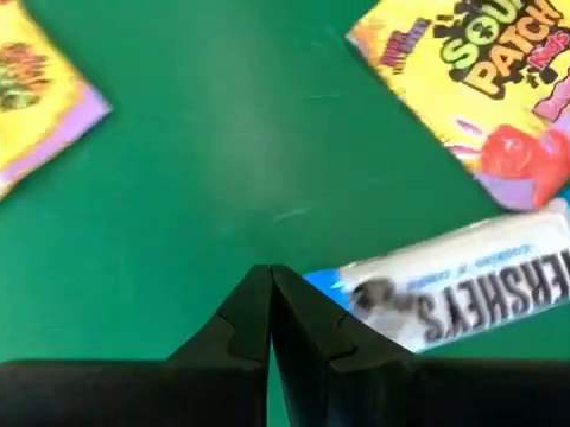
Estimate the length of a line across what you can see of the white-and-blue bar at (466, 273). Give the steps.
True size ≈ 3.2 cm
Edge pixels: (453, 231), (484, 329)
Apparent size = √((484 − 453)² + (329 − 231)²) = 103 px
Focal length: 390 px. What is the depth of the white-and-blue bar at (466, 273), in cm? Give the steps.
Depth = focal length × true size / apparent size = 390 × 3.2 / 103 = 12.1 cm
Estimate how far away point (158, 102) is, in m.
0.133
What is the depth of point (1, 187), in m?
0.128
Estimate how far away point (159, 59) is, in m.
0.135
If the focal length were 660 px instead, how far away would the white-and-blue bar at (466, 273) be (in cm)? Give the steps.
Depth = focal length × true size / apparent size = 660 × 3.2 / 103 = 20.5 cm
